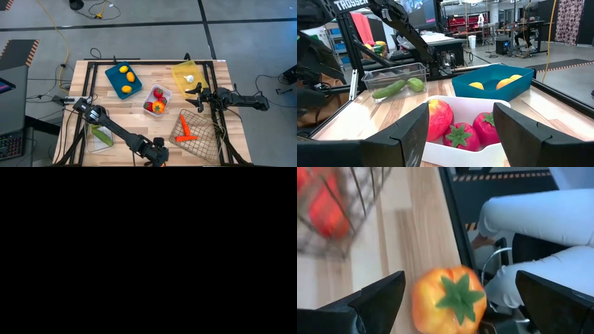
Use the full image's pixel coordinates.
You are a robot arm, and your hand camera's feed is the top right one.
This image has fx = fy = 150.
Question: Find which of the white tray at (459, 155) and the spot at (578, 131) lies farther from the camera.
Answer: The spot at (578, 131).

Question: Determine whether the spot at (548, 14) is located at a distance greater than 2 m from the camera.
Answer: Yes.

